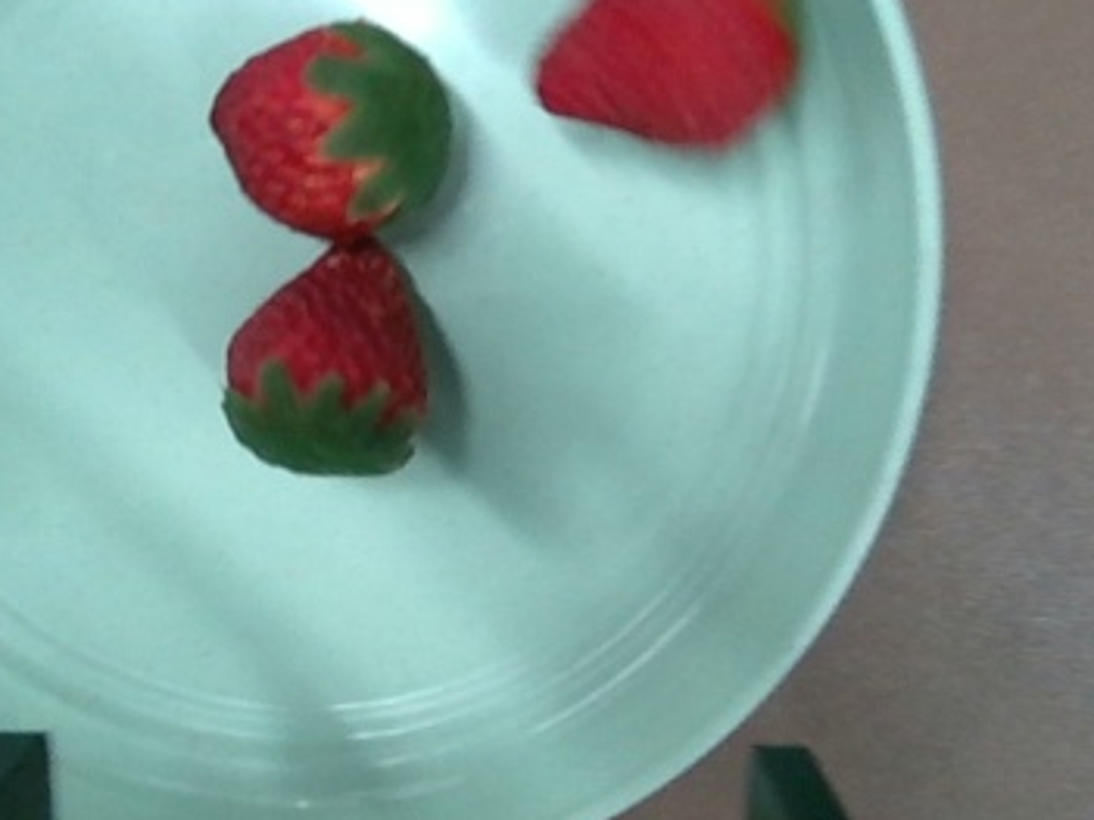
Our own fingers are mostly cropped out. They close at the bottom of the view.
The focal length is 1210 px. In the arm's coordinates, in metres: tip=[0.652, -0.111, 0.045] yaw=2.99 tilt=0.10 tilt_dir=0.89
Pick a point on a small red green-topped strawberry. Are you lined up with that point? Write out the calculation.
Small red green-topped strawberry: at (325, 366)
Where the gripper would land: (428, 680)
Gap right in the image ~ -0.011 m
Gap up in the image ~ 0.059 m
Image right, in the arm's axes = (cos(yaw), sin(yaw)) = (cos(2.99), sin(2.99)) = (-0.989, 0.151)
Image up, in the arm's axes = (-sin(yaw), cos(yaw)) = (-0.151, -0.989)
Move = gap right * image right + gap up * image up = -0.011 * (-0.989, 0.151) + 0.059 * (-0.151, -0.989) = (0.002, -0.060) m
Target = tip + move = (0.652, -0.111) + (0.002, -0.060) = (0.654, -0.171) m
Length of the move = sqrt(0.002**2 + (-0.060)**2) = 0.060 m
Lined up (within 0.02 m)? 0.060 >= 0.02, so no
